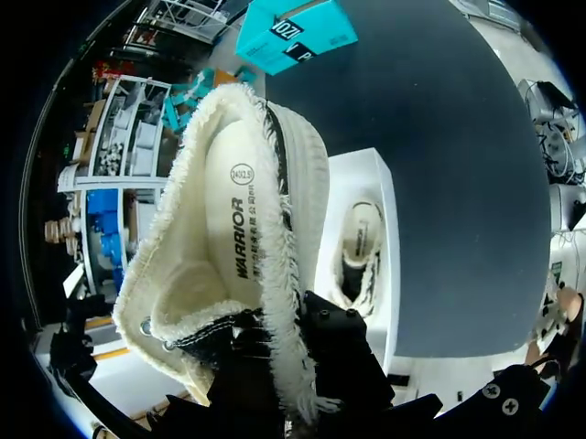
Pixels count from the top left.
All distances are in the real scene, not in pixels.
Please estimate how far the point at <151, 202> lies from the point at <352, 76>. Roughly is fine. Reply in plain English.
Best guess: 77 inches.
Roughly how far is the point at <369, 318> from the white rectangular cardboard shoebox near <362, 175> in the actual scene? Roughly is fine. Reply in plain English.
~11 inches
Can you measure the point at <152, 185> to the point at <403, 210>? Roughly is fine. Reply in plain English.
Around 80 inches.
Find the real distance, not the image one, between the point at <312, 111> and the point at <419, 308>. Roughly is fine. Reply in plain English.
I'd say 19 inches.
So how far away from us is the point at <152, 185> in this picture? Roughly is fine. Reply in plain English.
Close to 58 inches.
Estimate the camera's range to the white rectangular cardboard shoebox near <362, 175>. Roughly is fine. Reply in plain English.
That's 13 inches.
